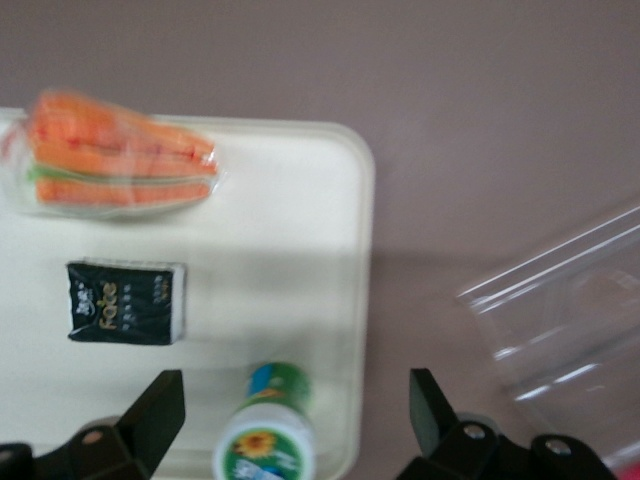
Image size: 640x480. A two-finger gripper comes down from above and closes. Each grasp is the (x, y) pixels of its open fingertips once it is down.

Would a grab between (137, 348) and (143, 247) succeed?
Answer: Yes

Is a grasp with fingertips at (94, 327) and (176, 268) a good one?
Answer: No

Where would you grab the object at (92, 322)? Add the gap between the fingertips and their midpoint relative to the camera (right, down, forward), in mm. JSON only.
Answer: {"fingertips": [[134, 348], [135, 246]], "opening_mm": 76, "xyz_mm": [-138, 42, 279]}

